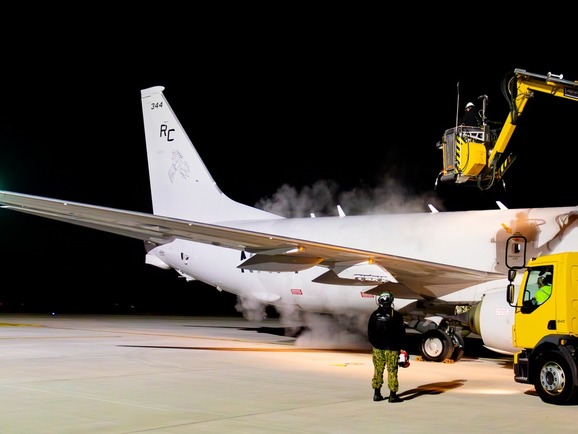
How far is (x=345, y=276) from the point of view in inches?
605

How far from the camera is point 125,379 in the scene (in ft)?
34.1

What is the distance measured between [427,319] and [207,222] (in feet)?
28.2

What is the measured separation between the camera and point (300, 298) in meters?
18.3

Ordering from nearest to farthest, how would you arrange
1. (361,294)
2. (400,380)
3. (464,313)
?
(400,380)
(464,313)
(361,294)

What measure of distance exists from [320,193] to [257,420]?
1686 centimetres

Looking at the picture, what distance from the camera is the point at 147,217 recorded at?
534 inches

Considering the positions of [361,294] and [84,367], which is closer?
[84,367]

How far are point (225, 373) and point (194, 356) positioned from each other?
2860mm

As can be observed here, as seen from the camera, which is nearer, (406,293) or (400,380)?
(400,380)

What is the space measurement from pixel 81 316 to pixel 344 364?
22.9 m

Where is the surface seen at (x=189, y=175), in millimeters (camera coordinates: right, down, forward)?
(-3263, -1365, 21718)

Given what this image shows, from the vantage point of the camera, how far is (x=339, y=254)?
13886mm

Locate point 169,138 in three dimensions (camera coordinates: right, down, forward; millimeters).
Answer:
(-3964, -2585, 21953)

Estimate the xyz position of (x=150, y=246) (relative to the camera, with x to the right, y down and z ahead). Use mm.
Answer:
(-4458, 943, 21339)

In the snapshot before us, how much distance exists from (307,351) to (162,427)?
9617mm

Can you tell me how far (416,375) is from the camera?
1156cm

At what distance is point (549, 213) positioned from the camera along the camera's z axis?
46.2ft

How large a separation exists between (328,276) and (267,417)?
8271mm

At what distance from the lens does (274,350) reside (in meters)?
16.2

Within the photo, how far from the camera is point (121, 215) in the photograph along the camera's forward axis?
1376cm

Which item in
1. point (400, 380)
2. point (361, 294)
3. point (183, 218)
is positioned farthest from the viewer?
point (183, 218)

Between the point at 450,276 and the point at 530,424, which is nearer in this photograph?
the point at 530,424
